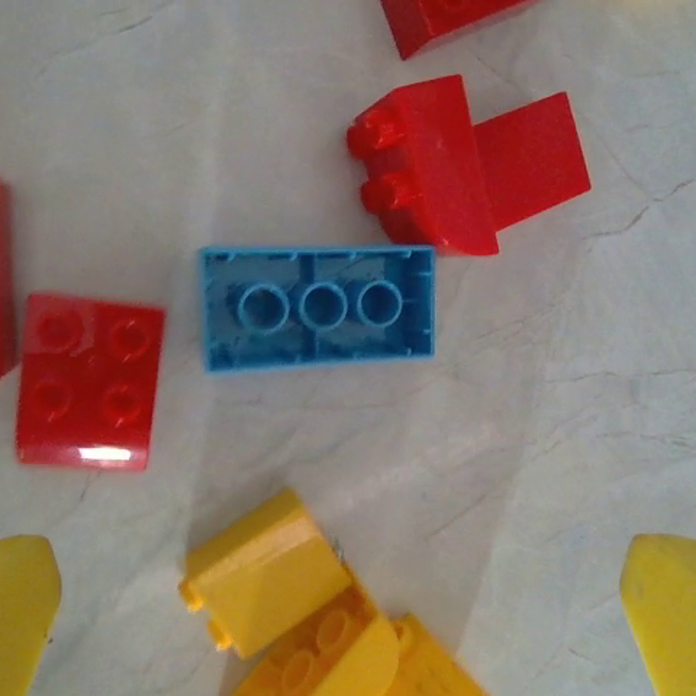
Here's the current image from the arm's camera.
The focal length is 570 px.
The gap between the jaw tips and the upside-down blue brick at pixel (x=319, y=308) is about 77mm.
